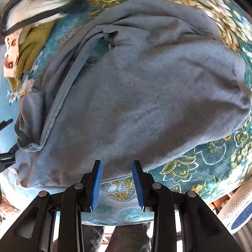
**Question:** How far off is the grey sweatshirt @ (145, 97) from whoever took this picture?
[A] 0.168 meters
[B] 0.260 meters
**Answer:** A

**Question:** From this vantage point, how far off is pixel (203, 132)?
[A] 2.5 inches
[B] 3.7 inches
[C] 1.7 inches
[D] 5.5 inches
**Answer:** D

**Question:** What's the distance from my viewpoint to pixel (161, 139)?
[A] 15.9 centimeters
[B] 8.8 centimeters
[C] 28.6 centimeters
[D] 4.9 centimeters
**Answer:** A

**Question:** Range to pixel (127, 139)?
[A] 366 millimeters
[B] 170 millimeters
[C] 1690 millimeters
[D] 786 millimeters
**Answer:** B

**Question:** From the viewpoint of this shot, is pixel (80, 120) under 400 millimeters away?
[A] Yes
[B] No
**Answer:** A

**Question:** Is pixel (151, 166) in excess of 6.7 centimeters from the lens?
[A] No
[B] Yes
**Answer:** B

